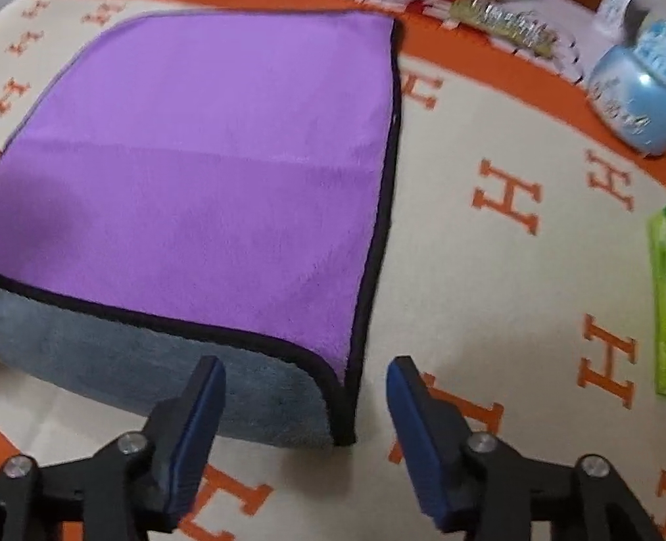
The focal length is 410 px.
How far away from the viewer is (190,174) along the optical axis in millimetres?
223

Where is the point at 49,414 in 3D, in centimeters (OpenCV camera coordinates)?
(-14.3, 7.5, 15.8)

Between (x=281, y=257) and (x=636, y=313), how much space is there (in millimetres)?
228

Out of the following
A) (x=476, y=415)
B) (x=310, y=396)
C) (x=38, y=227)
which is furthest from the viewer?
(x=38, y=227)

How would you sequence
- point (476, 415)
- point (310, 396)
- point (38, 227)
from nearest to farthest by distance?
point (310, 396) < point (476, 415) < point (38, 227)

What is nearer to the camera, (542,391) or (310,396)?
(310,396)

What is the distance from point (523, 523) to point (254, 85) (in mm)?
285

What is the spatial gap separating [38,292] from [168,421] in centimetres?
15.1

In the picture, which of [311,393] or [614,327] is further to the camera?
[614,327]

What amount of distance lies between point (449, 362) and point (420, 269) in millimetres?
52

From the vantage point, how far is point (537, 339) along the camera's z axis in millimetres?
196

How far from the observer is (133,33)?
0.295 metres

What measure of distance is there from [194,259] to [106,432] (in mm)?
100

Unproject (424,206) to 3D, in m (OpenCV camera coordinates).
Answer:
(0.053, -0.037, 0.229)

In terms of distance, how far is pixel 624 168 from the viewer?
0.872 ft

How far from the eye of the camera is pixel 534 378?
0.187m

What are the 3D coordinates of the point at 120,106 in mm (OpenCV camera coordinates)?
(-154, -120, 248)

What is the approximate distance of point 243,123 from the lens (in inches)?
9.57

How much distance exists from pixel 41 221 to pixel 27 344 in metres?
0.089

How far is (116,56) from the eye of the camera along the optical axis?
0.278m

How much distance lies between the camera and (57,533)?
5.8 cm

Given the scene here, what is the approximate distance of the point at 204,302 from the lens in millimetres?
189
